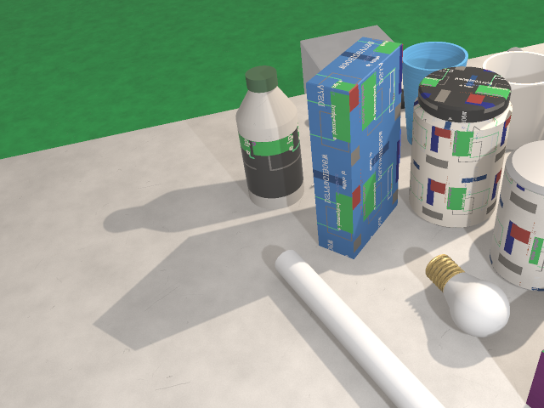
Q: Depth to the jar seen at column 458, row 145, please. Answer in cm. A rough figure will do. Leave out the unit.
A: 50
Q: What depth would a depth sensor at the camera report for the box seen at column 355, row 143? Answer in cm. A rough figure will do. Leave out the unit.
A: 47
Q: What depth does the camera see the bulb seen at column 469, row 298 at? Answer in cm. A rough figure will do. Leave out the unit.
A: 44
